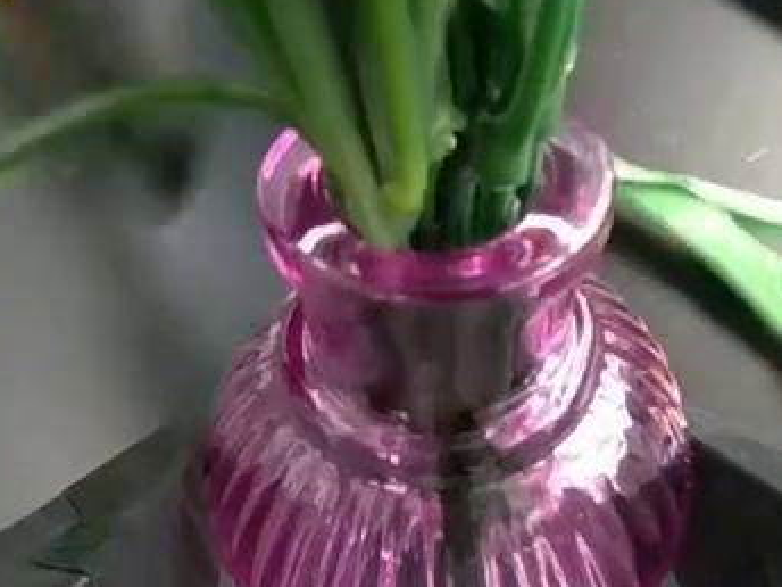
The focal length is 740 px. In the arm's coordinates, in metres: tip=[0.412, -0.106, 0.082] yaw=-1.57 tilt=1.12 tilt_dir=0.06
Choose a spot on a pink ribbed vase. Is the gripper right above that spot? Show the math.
Pink ribbed vase: pixel (446, 558)
Going straight down, the gripper lands at: (461, 431)
Error right in the image ~ -0.003 m
Error up in the image ~ -0.027 m
Image right, in the arm's axes = (cos(yaw), sin(yaw)) = (cos(-1.57), sin(-1.57)) = (0.001, -1.000)
Image up, in the arm's axes = (-sin(yaw), cos(yaw)) = (1.000, 0.001)
Move = error right * image right + error up * image up = -0.003 * (0.001, -1.000) + (-0.027) * (1.000, 0.001) = (-0.027, 0.003) m
Goal = tip + move = (0.412, -0.106) + (-0.027, 0.003) = (0.385, -0.103) m
Length of the move = sqrt((-0.027)**2 + 0.003**2) = 0.027 m
Lined up (within 0.02 m)? 0.027 >= 0.02, so no
